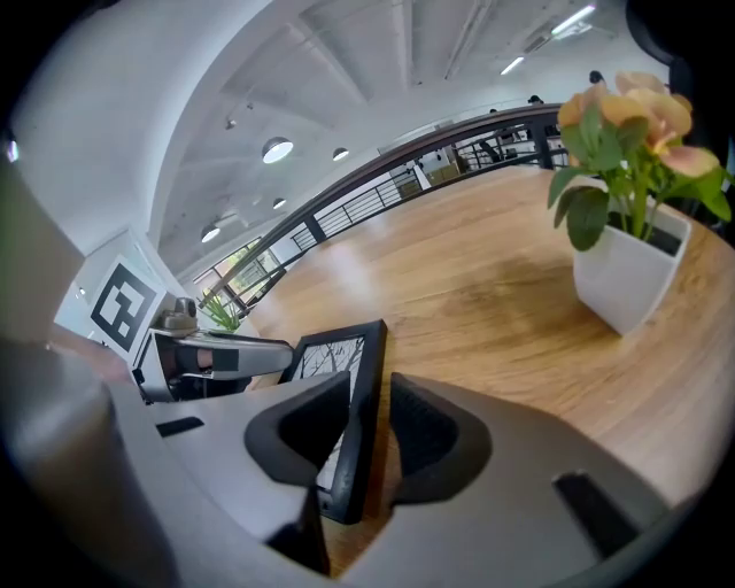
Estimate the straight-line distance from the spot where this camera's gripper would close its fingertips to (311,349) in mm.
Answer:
83

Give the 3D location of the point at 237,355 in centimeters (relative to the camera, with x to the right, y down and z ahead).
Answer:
(-11.0, 5.5, 11.8)

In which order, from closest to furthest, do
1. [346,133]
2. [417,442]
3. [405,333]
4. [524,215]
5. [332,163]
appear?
[417,442] < [405,333] < [524,215] < [346,133] < [332,163]

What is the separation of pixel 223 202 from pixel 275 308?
16.880 feet

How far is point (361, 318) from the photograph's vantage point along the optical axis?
7.93 inches

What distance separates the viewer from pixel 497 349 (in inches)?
3.88

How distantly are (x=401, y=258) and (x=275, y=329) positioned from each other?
0.857ft

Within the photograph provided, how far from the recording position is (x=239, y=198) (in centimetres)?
373.2

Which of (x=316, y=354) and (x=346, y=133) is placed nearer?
(x=316, y=354)

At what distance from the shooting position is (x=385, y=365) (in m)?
0.136

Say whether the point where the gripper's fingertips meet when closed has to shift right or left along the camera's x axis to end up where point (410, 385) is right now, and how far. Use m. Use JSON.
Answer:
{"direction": "right", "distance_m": 0.029}

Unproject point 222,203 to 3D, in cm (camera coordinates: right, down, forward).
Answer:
(-379.1, -219.2, 336.2)

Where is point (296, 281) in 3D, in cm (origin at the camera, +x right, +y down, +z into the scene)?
(-21.3, -2.2, 47.8)

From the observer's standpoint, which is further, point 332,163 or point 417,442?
point 332,163

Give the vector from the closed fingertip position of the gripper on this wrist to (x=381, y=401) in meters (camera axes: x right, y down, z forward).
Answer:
(0.016, 0.033, 0.013)

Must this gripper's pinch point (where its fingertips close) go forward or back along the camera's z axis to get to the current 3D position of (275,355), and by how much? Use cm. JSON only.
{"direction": "forward", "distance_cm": 3.9}

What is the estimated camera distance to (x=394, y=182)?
16.438 ft

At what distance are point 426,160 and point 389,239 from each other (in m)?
6.338

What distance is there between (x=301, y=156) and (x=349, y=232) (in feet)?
17.233

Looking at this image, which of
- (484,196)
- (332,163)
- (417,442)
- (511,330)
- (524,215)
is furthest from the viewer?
(332,163)

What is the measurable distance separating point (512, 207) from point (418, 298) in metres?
0.251

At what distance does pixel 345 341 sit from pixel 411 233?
26.9 cm

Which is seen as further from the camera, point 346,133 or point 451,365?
point 346,133

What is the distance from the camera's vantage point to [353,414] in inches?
4.31

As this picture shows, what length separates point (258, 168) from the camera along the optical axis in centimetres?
345.2

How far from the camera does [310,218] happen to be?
2.949 ft

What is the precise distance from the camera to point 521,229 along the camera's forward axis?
0.179 metres
